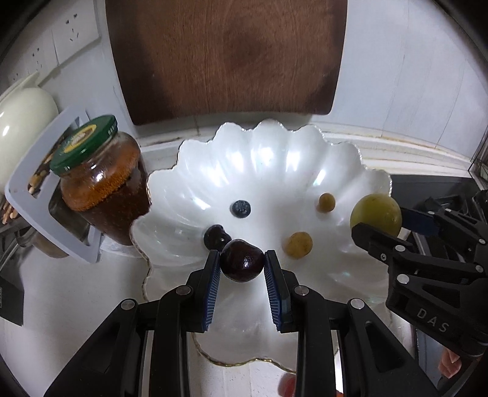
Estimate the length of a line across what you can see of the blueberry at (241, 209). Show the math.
Physical size: about 2.4 cm
Edges: (230, 209), (250, 209)
Apparent size = 250 - 230 = 20 px
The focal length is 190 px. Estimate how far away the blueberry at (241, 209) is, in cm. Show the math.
Distance = focal length * physical size / apparent size = 190 * 2.4 / 20 = 22.8 cm
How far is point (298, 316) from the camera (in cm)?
6.4
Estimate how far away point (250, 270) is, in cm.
11.1
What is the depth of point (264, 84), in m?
0.18
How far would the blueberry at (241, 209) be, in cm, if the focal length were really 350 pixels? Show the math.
Distance = focal length * physical size / apparent size = 350 * 2.4 / 20 = 42.0 cm
